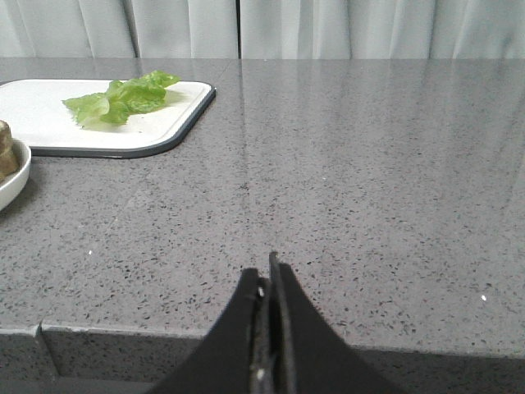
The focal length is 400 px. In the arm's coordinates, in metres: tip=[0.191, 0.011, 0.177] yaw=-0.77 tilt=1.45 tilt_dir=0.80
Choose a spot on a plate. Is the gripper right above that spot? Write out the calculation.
Plate: at (13, 184)
Going straight down, the gripper lands: below the picture
Offset right in the picture ≈ -0.183 m
Offset up in the picture ≈ 0.172 m
Picture right, in the arm's axes = (cos(yaw), sin(yaw)) = (cos(-0.77), sin(-0.77)) = (0.718, -0.696)
Picture up, in the arm's axes = (-sin(yaw), cos(yaw)) = (0.696, 0.718)
Move = offset right · picture right + offset up · picture up = -0.183 · (0.718, -0.696) + 0.172 · (0.696, 0.718) = (-0.012, 0.251) m
New position = tip + move = (0.191, 0.011) + (-0.012, 0.251) = (0.179, 0.262) m
Length of the move = √((-0.012)² + 0.251²) = 0.251 m
Lined up (within 0.02 m)? 0.251 ≥ 0.02, so no
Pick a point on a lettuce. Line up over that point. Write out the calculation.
Lettuce: at (141, 94)
Going straight down, the gripper lands: below the picture
Offset right in the picture ≈ -0.145 m
Offset up in the picture ≈ 0.381 m
Picture right, in the arm's axes = (cos(yaw), sin(yaw)) = (cos(-0.77), sin(-0.77)) = (0.718, -0.696)
Picture up, in the arm's axes = (-sin(yaw), cos(yaw)) = (0.696, 0.718)
Move = offset right · picture right + offset up · picture up = -0.145 · (0.718, -0.696) + 0.381 · (0.696, 0.718) = (0.161, 0.374) m
New position = tip + move = (0.191, 0.011) + (0.161, 0.374) = (0.352, 0.385) m
Length of the move = √(0.161² + 0.374²) = 0.407 m
Lined up to begin with (within 0.02 m)? 0.407 ≥ 0.02, so no
